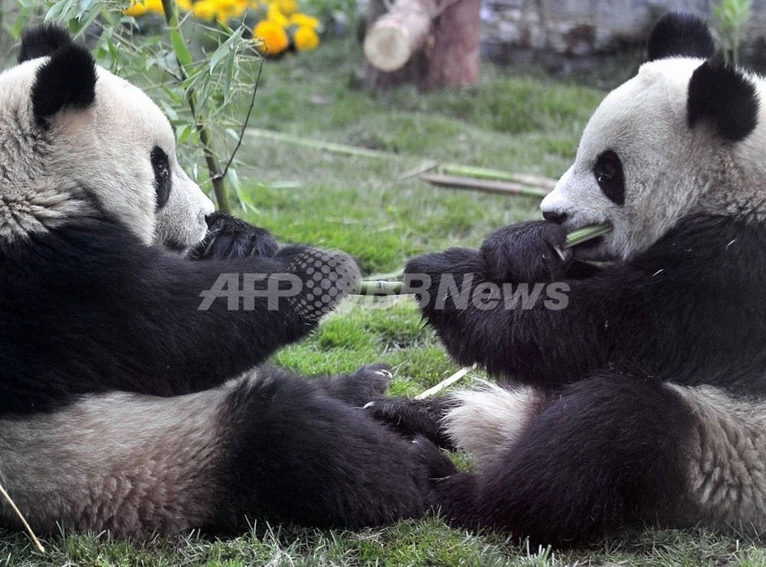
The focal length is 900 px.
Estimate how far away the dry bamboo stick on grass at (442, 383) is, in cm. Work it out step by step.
Opposite edges: (419, 399), (475, 365)
Physical size ≈ 34.2 cm
Size in pixels = √((475 − 419)² + (399 − 365)²) = 66 px
Distance from the camera = focal length × physical size ÷ size in pixels = 900 × 34.2 ÷ 66 = 466.4 cm
